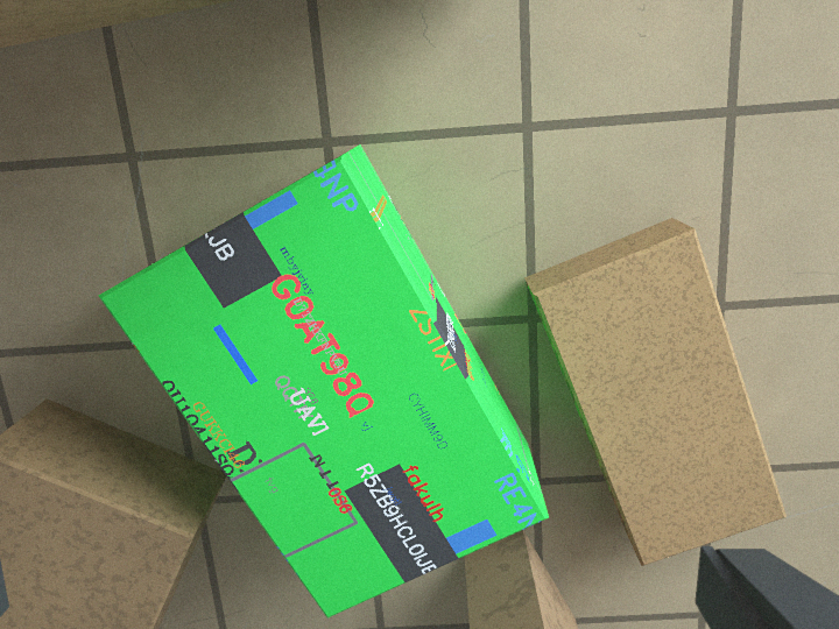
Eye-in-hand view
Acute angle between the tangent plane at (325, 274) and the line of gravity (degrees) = 90
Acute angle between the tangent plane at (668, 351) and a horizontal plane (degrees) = 0
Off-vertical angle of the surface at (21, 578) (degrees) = 90
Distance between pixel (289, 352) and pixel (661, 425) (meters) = 0.092
